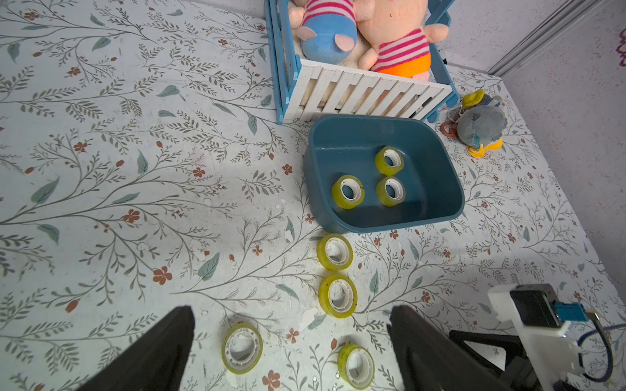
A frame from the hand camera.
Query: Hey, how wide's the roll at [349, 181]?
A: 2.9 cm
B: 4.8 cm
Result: B: 4.8 cm
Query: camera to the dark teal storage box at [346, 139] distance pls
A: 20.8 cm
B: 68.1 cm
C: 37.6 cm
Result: C: 37.6 cm
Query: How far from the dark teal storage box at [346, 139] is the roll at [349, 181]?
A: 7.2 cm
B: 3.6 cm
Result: A: 7.2 cm
